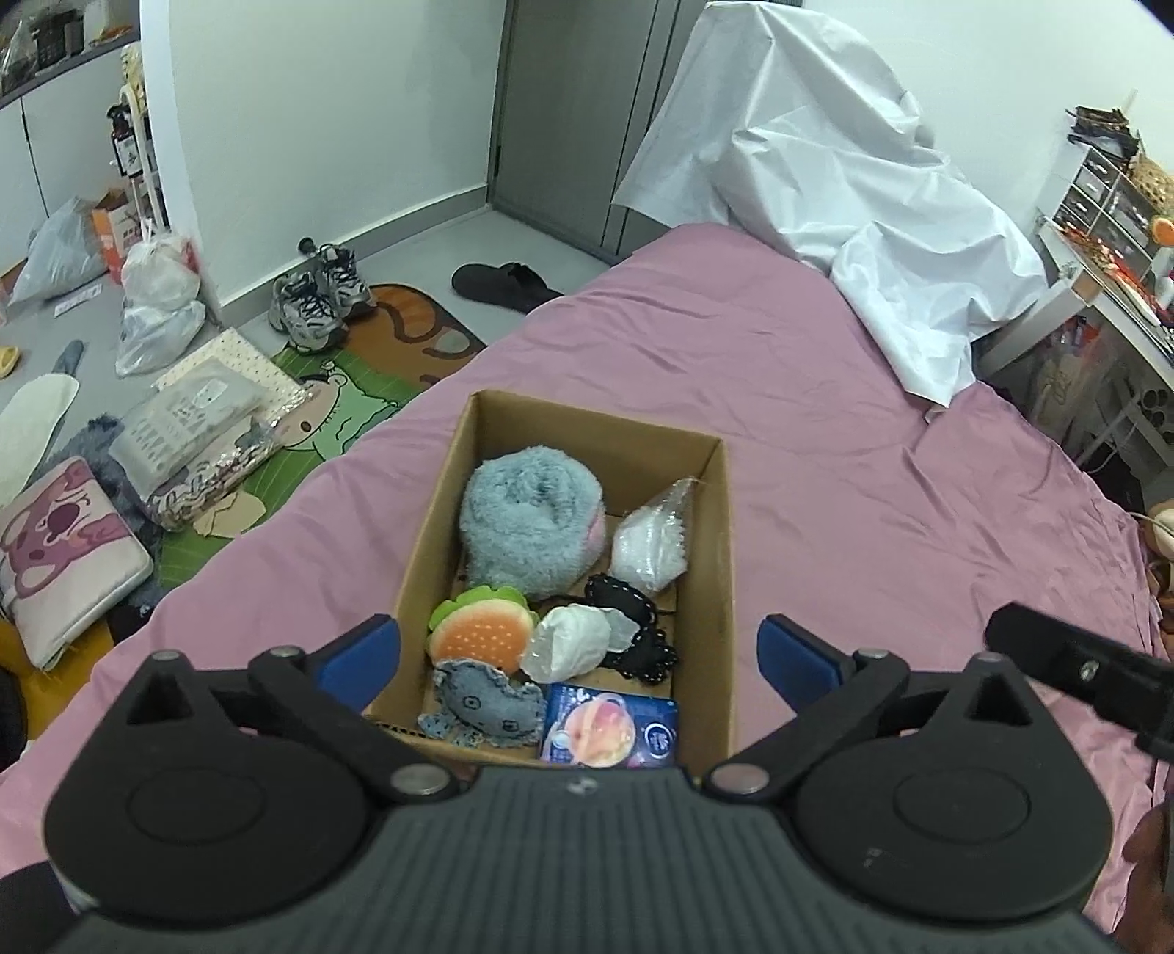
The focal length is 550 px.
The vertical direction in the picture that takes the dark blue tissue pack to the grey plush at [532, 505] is up.
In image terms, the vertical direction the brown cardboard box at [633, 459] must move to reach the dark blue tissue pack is down.
